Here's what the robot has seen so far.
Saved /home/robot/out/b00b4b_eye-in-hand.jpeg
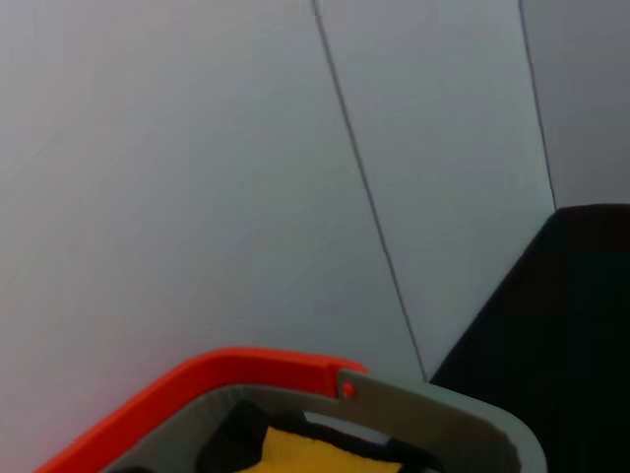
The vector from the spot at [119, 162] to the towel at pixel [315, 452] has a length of 21 centimeters.
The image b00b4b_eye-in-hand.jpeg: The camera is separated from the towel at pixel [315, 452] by 34 centimeters.
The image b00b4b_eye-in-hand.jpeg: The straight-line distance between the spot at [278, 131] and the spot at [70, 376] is 22 centimeters.
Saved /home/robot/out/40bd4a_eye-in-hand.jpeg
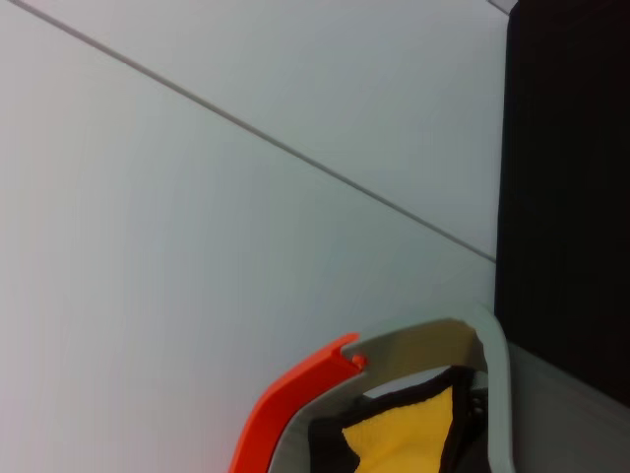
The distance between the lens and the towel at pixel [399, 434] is 31 centimeters.
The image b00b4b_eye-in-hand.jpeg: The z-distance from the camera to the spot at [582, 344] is 57 centimeters.
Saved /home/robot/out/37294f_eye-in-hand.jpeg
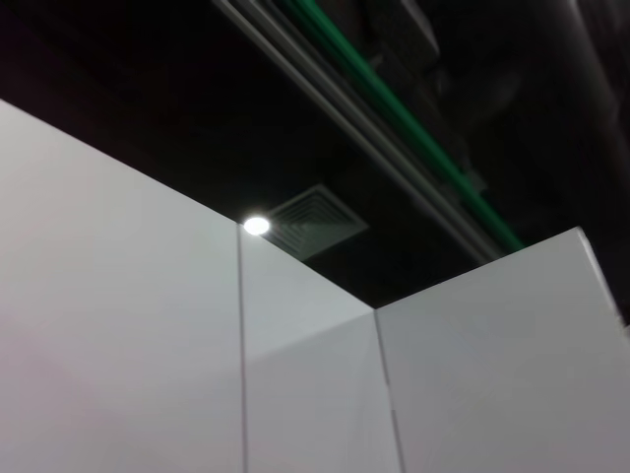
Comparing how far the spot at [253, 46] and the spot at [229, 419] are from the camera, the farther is the spot at [253, 46].
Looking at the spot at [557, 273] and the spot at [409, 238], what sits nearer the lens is the spot at [557, 273].
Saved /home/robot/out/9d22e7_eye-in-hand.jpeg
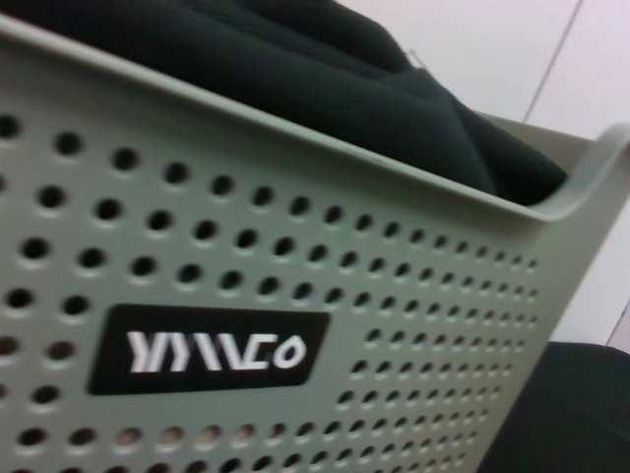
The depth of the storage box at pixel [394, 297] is 18 centimeters.
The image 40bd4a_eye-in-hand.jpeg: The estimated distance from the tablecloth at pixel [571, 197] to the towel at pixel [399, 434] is 31 centimeters.
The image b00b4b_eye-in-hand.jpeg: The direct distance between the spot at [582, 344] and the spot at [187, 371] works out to 38 centimeters.
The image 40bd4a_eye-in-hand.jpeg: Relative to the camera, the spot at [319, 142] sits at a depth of 52 centimeters.
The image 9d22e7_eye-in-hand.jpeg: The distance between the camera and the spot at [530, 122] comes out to 53 centimeters.
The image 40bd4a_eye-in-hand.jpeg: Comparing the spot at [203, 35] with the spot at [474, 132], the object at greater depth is the spot at [474, 132].
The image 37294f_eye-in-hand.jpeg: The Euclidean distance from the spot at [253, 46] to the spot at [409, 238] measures 170 centimeters.
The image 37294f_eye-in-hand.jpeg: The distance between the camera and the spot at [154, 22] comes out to 222 centimeters.
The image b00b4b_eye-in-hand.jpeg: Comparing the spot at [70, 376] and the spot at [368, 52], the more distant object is the spot at [368, 52].
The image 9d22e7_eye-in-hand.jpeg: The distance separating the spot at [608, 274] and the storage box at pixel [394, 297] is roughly 64 centimeters.
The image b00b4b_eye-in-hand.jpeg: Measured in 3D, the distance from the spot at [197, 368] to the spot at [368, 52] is 31 centimeters.
